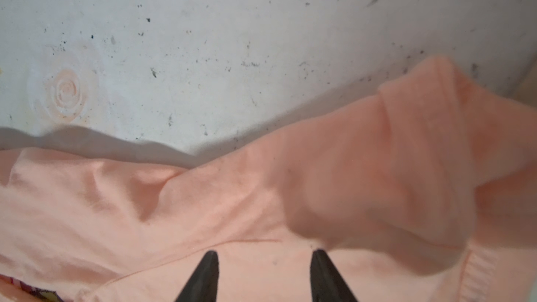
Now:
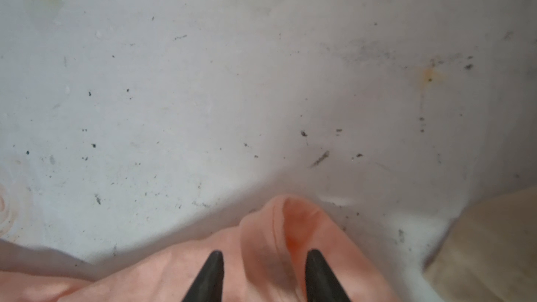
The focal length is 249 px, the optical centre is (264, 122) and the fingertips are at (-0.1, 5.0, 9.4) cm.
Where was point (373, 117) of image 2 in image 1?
out of view
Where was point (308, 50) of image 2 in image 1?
out of view
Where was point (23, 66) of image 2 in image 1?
out of view
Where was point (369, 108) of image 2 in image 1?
out of view
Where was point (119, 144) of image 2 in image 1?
[171, 15]
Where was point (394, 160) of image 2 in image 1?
out of view
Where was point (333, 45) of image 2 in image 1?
out of view
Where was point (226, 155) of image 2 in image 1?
[275, 8]
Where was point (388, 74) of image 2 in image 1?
out of view
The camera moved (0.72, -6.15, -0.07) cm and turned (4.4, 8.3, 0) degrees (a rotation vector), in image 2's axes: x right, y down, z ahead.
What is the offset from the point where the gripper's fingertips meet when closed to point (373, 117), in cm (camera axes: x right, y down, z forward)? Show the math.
Match in image 1: out of view, so can't triangulate
Estimated depth: about 11.6 cm
Right of the camera = (x - centre x) * depth / focal length = (373 - 264) * 11.6 / 249 = 5.1 cm
Down from the camera = (y - centre y) * depth / focal length = (117 - 122) * 11.6 / 249 = -0.2 cm
Offset = (right, down, depth) - fingertips = (5.1, -0.2, 11.6) - (-0.1, 5.0, 9.4) = (5.2, -5.2, 2.2) cm
Between the fingers? no
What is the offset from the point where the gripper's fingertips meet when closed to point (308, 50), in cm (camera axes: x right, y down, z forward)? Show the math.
Match in image 1: out of view, so can't triangulate
Estimated depth: about 12.1 cm
Right of the camera: about 2.1 cm
Down from the camera: about -3.3 cm
Offset = (right, down, depth) - fingertips = (2.1, -3.3, 12.1) - (-0.1, 5.0, 9.4) = (2.2, -8.3, 2.7) cm
Between the fingers? no
